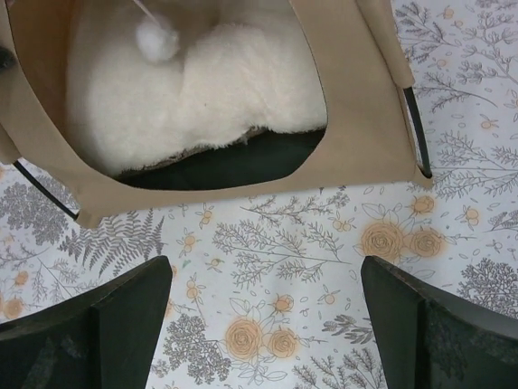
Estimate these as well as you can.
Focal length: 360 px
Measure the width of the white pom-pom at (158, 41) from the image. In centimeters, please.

3.8 centimetres

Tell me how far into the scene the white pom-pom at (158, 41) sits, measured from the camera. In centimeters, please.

33.4 centimetres

